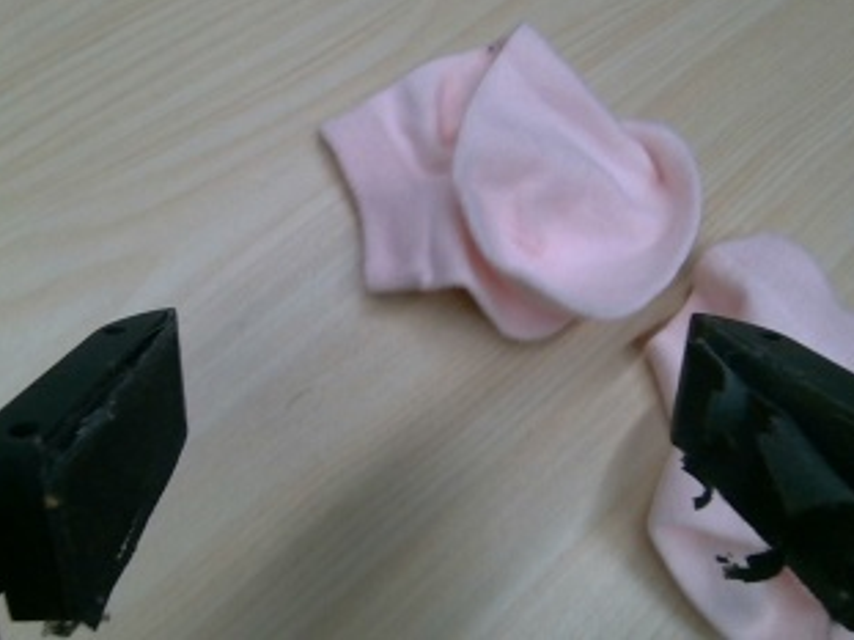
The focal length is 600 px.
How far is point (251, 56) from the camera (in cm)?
20.3
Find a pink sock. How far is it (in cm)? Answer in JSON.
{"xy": [528, 199], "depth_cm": 17.0}
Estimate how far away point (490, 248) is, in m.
0.160
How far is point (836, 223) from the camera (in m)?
0.196
